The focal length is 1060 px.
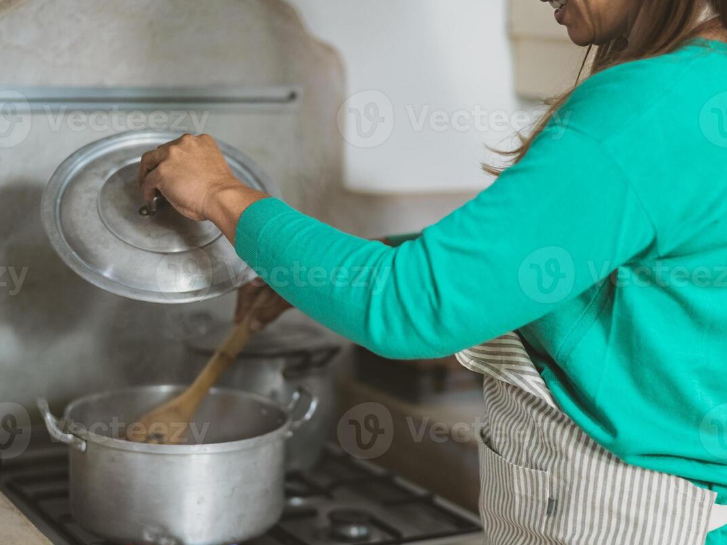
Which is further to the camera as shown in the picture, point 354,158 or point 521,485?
point 354,158

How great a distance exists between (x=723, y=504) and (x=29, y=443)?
3.14 ft

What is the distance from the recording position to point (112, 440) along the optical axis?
1.10 m

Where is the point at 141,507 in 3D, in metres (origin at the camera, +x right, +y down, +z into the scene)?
(-0.23, 0.24, 1.10)

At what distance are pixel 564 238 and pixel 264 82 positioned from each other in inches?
36.3

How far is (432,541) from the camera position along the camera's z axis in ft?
3.95

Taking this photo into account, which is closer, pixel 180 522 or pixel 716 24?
pixel 716 24

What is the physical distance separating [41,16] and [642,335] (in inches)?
37.9

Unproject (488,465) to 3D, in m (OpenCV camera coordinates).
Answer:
(0.12, 0.18, 0.98)

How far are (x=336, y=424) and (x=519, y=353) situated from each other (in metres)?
0.75

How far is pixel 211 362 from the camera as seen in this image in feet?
4.17

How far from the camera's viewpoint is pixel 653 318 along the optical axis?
80 cm

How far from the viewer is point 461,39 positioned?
5.55 ft

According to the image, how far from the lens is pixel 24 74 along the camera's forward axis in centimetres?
141

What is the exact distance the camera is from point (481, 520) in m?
1.15

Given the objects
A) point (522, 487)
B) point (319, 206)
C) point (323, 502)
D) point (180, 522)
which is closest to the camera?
point (522, 487)

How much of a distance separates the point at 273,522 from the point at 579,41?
0.62 m

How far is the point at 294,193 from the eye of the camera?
5.25 feet

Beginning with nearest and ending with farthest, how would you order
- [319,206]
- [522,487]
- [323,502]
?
[522,487] < [323,502] < [319,206]

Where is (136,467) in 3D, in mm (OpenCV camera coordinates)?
(-231, 199, 1096)

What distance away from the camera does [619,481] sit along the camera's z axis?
2.78 ft

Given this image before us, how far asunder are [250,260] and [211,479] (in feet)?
1.15

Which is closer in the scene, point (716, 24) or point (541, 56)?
point (716, 24)
